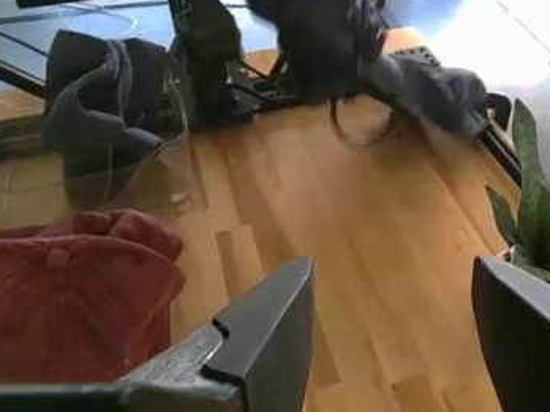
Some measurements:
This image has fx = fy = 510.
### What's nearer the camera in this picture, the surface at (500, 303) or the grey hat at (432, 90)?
the surface at (500, 303)

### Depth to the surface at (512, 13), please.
2.733 m

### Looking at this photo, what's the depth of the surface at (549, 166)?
1.875 m

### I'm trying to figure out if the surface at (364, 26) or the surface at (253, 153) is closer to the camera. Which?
the surface at (364, 26)

